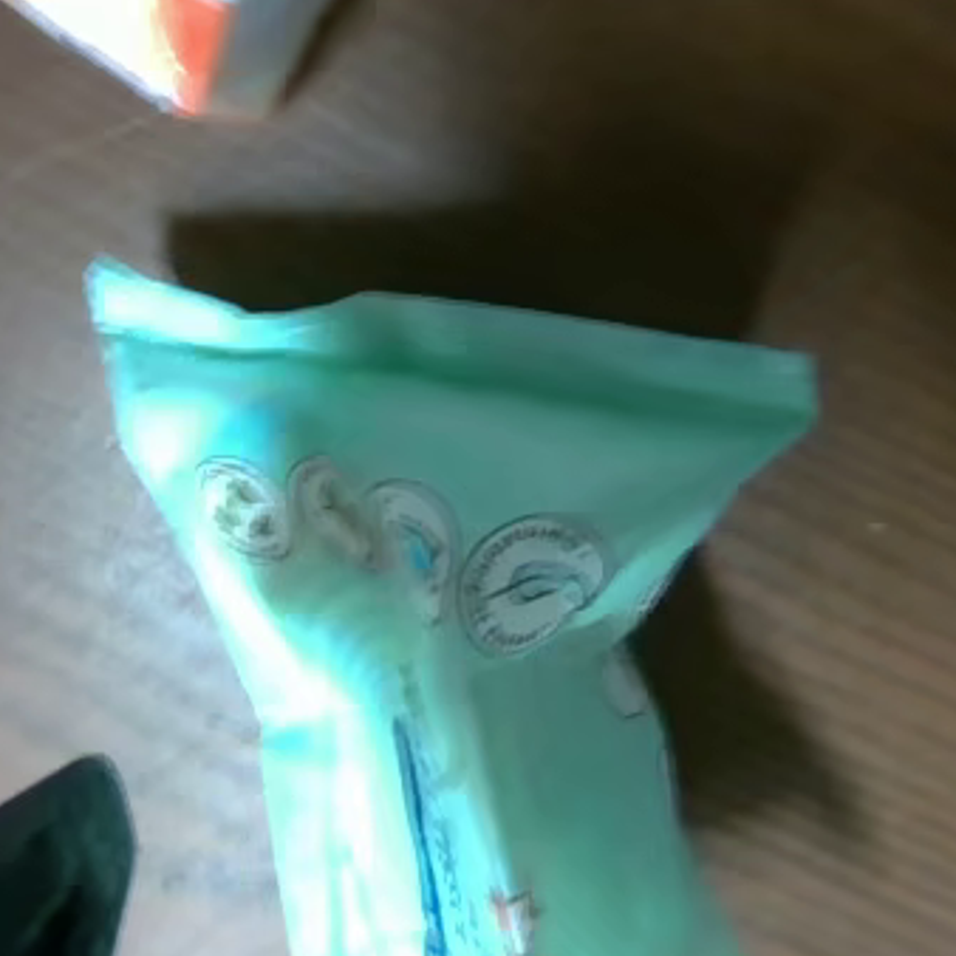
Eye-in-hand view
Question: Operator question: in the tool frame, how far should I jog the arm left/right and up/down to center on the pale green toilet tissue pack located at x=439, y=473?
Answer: In the gripper's own frame, pointing the fingers straight at the pale green toilet tissue pack located at x=439, y=473 calls for a shift of 1.2 cm left and 3.1 cm up.

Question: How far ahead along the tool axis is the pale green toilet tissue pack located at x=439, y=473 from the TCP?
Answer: The pale green toilet tissue pack located at x=439, y=473: 1.9 cm.

